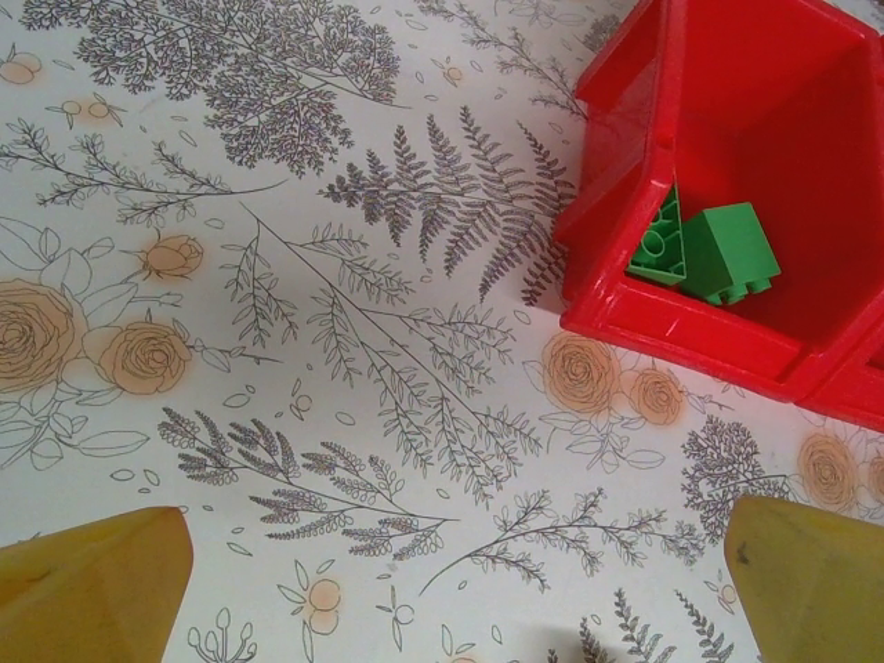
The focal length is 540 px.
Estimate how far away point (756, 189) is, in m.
0.291
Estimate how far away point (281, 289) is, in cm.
21.2
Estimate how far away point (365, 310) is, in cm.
22.0
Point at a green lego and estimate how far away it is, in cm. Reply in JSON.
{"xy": [732, 263], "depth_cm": 24.6}
